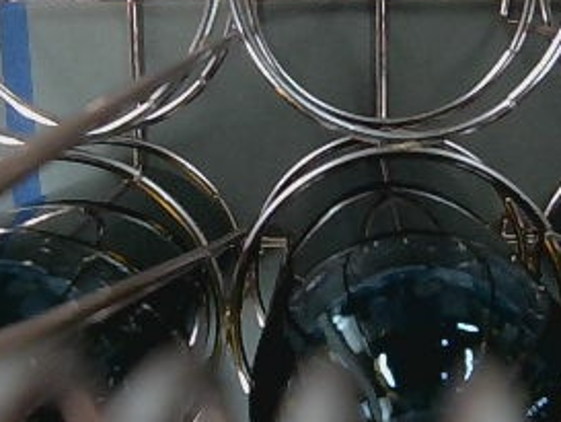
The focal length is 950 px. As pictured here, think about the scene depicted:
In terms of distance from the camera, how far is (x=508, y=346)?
0.570ft

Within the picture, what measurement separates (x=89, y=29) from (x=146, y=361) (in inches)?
6.62

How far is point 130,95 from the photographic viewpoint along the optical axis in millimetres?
339

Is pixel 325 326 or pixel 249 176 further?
pixel 249 176

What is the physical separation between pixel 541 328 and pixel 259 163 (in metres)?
0.18

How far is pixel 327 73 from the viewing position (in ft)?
1.11

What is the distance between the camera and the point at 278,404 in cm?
19.4

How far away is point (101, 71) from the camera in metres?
0.34

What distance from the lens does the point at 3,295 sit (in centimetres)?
18.9

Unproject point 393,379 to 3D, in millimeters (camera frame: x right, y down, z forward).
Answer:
(20, 30, 170)

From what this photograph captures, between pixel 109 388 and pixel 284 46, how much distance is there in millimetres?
175

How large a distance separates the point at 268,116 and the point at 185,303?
12.5 centimetres

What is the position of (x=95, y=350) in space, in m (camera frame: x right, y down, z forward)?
(-0.037, 0.028, 0.193)

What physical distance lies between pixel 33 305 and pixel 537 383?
0.320 ft

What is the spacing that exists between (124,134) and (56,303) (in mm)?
160

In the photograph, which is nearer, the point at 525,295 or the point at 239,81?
the point at 525,295

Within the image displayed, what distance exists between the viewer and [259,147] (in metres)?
0.34

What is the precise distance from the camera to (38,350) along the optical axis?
0.18m

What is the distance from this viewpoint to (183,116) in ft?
1.13

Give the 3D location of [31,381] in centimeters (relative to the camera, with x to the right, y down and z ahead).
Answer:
(-4.3, 2.9, 16.8)

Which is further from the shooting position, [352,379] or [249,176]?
[249,176]
